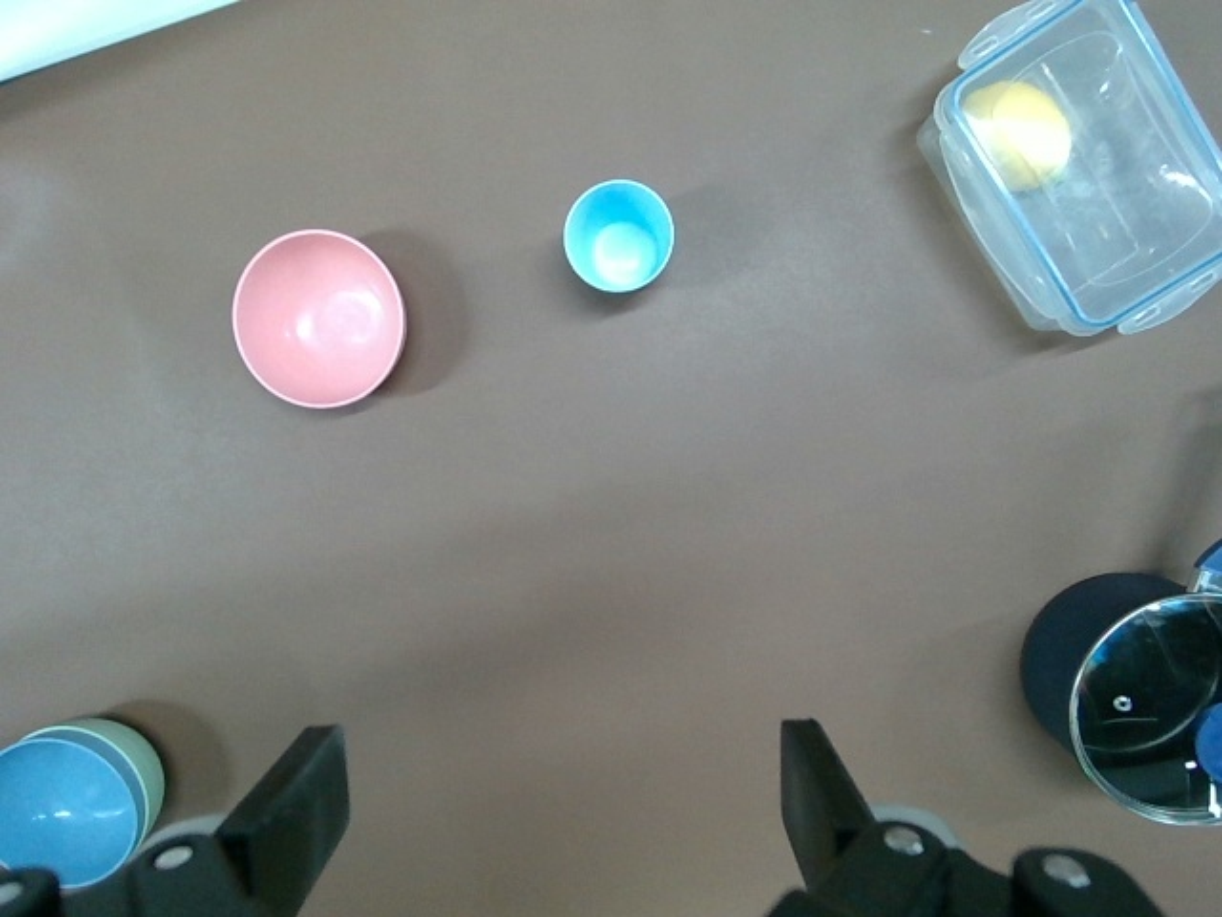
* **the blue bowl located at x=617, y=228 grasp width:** 0.082 meters
